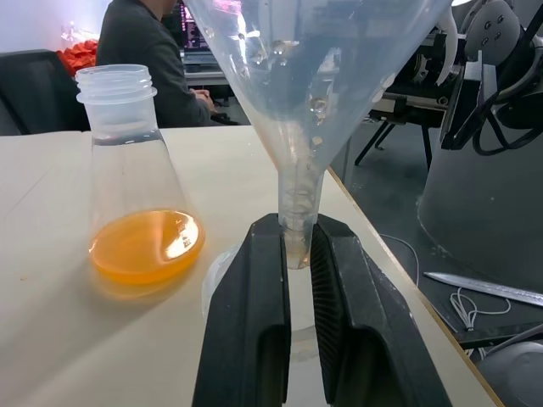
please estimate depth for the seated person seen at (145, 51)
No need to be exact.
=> 84 centimetres
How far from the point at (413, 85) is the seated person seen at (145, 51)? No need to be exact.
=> 82 centimetres
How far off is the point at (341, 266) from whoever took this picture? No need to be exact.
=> 7 centimetres
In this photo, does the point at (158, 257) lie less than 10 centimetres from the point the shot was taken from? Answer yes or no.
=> no
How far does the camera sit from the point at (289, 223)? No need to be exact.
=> 9 centimetres
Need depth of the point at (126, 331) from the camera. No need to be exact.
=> 22 centimetres
